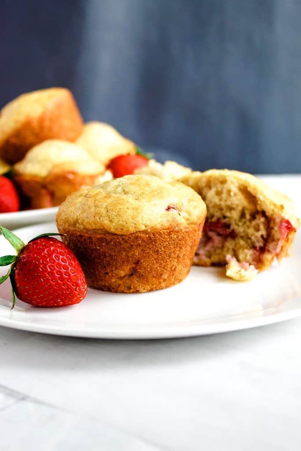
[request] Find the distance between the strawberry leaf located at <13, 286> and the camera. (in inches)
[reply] I'd say 13.1 inches.
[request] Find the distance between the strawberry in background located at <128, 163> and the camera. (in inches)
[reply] I'd say 20.4 inches.
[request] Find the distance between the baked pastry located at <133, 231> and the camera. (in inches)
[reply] I'd say 14.0 inches.
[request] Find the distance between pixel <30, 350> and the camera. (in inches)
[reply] I'd say 12.2 inches.
